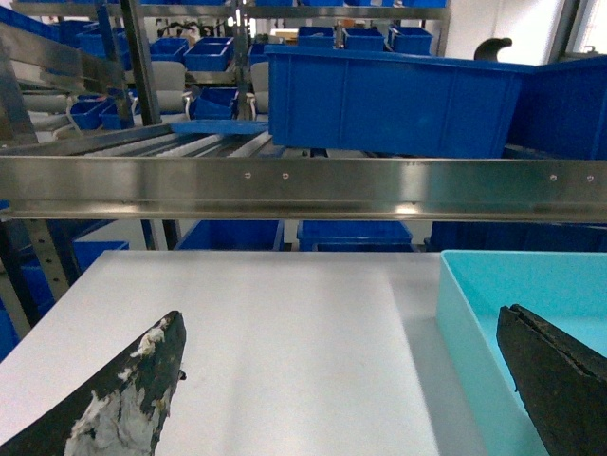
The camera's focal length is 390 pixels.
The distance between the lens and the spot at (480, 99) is 681 millimetres.
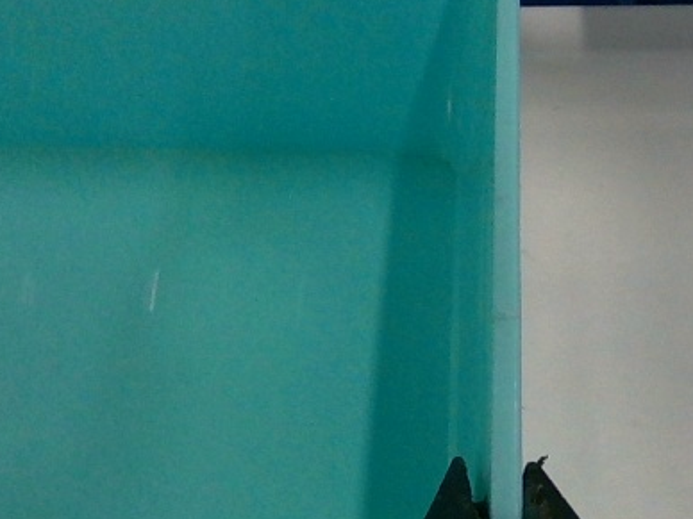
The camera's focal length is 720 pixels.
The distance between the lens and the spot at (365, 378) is 198 millimetres.
